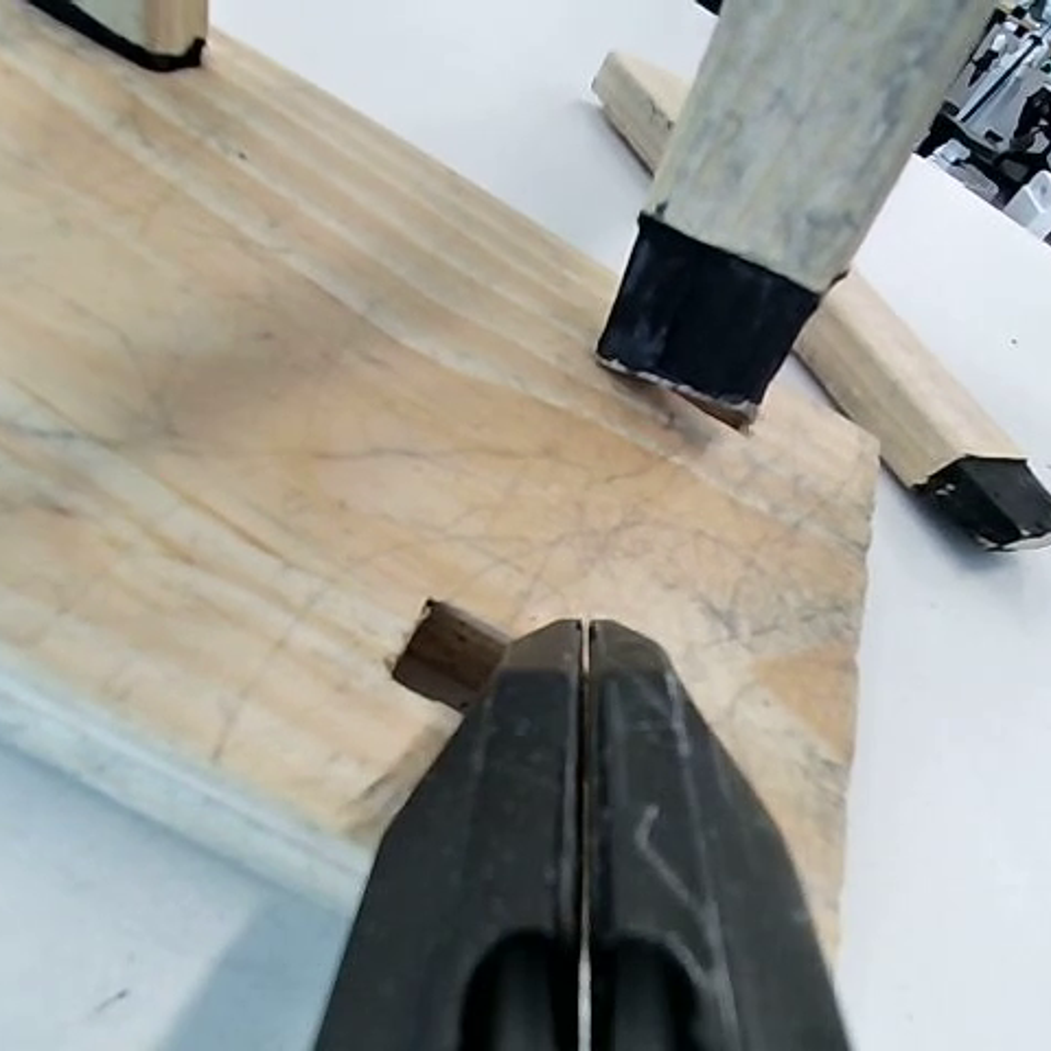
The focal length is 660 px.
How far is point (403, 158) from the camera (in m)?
0.166
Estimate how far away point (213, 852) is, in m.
0.077
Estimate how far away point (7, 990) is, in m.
0.071
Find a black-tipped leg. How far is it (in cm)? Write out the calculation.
Location: (763, 195)
Edges: (680, 116), (870, 225)
Size in the image = √((870 − 680)² + (225 − 116)²) = 219 px
True size ≈ 4.5 cm
Depth = focal length × true size ÷ size in the image = 660 × 4.5 ÷ 219 = 13.6 cm
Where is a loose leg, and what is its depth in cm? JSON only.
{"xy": [918, 403], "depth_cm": 21.1}
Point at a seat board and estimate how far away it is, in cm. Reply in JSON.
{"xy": [239, 373], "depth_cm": 10.7}
